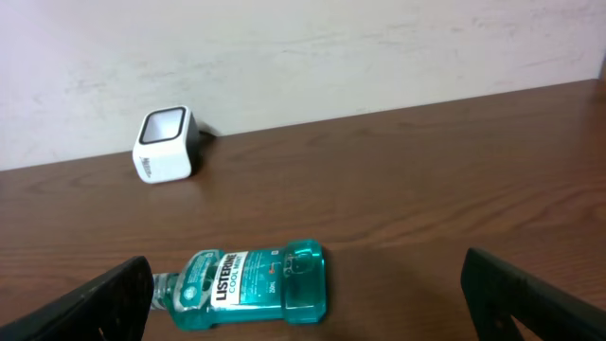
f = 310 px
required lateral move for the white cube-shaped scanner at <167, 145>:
left
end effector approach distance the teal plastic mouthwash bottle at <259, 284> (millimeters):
117
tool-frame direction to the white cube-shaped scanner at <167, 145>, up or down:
down
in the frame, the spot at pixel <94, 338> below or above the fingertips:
below
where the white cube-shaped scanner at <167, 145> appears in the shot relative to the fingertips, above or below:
above
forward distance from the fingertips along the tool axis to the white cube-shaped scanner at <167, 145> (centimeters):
36.9
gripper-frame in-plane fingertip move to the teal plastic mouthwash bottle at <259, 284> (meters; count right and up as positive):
[-0.034, -0.119]
